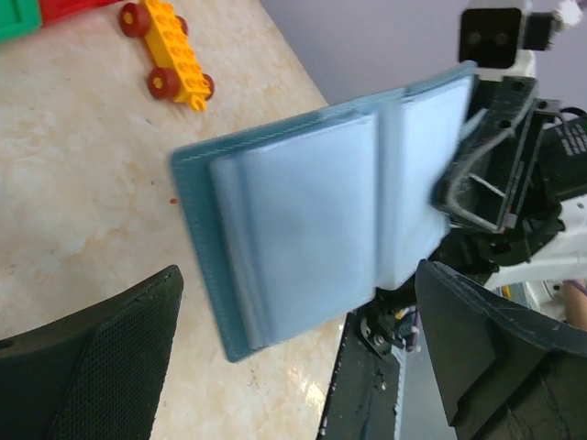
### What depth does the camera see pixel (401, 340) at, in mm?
about 530 millimetres

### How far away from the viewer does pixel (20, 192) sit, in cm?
about 24.3 centimetres

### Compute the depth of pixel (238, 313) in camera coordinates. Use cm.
about 16.0 centimetres

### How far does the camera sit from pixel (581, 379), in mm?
about 61 millimetres

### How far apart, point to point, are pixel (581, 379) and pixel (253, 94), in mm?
about 486 millimetres

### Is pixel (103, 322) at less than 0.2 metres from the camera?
yes

